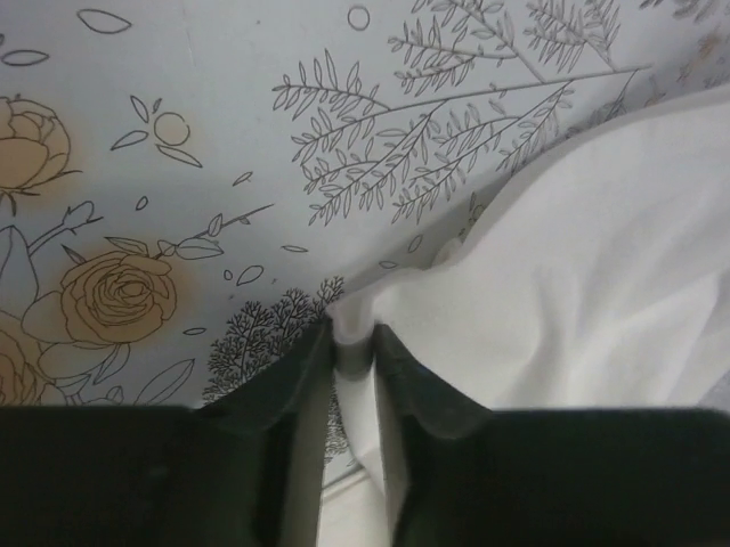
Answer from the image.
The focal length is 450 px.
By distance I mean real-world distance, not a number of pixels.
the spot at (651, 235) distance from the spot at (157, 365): 219 millimeters.
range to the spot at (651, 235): 211 millimeters.
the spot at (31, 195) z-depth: 93 millimeters.
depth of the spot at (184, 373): 130 millimeters.
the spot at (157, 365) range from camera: 125 millimeters.
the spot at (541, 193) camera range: 169 millimeters.
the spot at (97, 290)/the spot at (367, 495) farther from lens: The spot at (367, 495).
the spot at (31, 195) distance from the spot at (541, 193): 159 millimeters.
